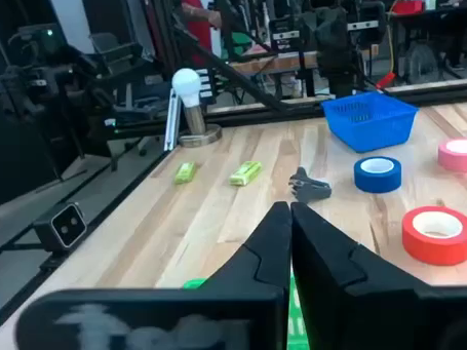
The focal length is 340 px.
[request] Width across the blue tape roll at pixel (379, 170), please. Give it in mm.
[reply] roughly 59 millimetres
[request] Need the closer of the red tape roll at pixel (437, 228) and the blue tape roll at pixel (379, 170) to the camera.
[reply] the red tape roll
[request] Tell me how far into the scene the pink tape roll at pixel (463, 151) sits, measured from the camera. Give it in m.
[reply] roughly 0.441 metres
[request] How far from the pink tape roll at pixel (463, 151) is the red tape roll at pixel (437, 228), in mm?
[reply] roughly 171 millimetres
